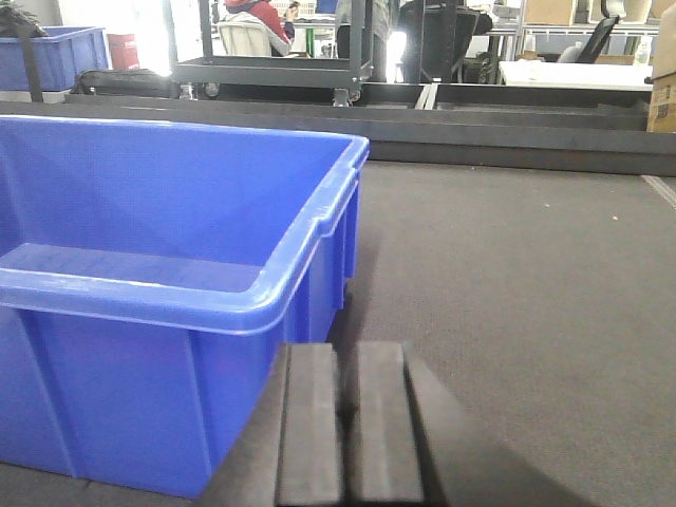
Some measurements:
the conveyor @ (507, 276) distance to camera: 0.636 metres
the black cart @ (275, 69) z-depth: 1.706 metres
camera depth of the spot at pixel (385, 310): 0.568 metres
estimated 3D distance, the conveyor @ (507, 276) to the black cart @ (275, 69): 1.292 metres
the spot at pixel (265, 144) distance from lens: 0.568 metres
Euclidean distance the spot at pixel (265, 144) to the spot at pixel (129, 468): 0.341 metres
